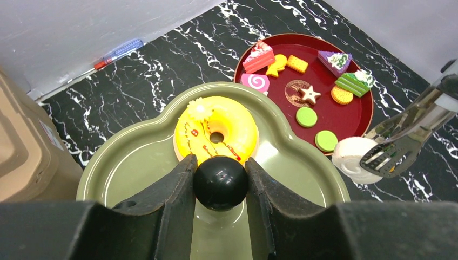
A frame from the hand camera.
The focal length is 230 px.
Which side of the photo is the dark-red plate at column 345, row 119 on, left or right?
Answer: Right
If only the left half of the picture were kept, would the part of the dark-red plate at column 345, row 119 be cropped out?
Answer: Yes
